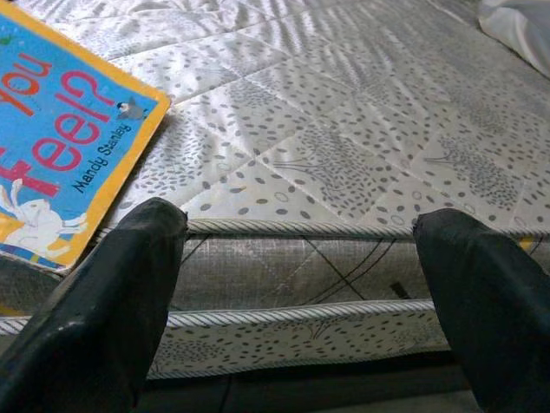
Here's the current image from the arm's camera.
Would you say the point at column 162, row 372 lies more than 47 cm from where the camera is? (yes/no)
no
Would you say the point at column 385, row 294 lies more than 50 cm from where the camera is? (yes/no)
no
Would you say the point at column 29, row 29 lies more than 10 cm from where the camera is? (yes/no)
yes
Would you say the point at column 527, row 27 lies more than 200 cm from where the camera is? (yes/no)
no
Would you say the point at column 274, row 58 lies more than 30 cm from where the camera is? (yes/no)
yes
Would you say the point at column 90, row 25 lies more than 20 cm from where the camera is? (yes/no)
yes
